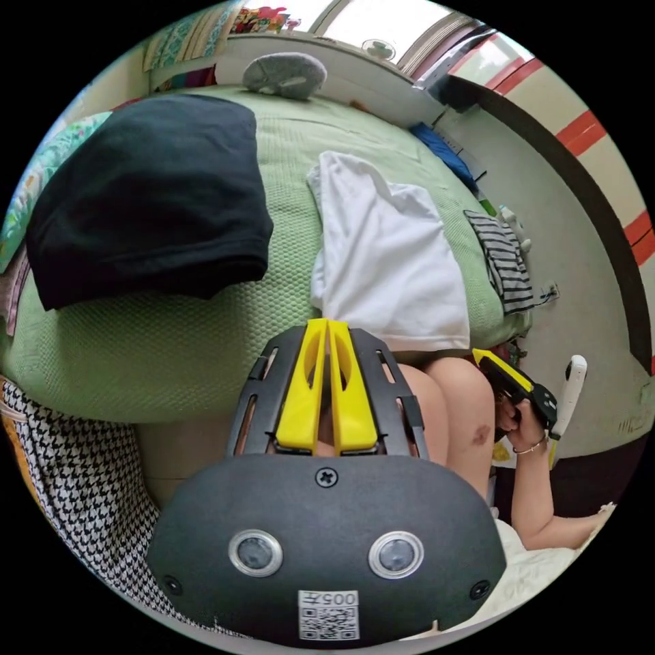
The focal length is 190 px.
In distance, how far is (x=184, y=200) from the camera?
0.107 metres

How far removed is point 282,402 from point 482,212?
1.244 m

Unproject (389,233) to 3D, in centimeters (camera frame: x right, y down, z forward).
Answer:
(10.0, -16.7, 28.5)

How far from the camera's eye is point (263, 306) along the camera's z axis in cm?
20.2

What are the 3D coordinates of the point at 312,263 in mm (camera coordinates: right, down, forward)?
(-22, -88, 229)

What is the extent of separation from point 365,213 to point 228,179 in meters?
0.217

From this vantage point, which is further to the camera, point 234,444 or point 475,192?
point 475,192

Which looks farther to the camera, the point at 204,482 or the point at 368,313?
the point at 368,313

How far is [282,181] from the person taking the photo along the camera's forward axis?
0.245m

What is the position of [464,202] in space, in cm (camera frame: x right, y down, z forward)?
(57.7, -56.2, 58.5)

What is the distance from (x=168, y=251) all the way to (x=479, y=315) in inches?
20.33

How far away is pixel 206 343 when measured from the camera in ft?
0.565

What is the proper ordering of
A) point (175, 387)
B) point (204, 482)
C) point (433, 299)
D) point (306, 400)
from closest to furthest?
point (204, 482), point (306, 400), point (175, 387), point (433, 299)

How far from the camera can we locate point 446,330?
0.953ft

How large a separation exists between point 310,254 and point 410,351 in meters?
0.197

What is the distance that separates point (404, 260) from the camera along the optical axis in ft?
0.904

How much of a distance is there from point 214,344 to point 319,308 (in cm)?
12.0

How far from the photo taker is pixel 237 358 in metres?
0.184

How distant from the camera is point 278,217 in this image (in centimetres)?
23.1

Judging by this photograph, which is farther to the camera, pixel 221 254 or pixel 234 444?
pixel 221 254

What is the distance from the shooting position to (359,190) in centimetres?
27.8

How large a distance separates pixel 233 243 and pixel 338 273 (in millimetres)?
123

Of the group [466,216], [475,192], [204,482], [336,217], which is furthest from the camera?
[475,192]
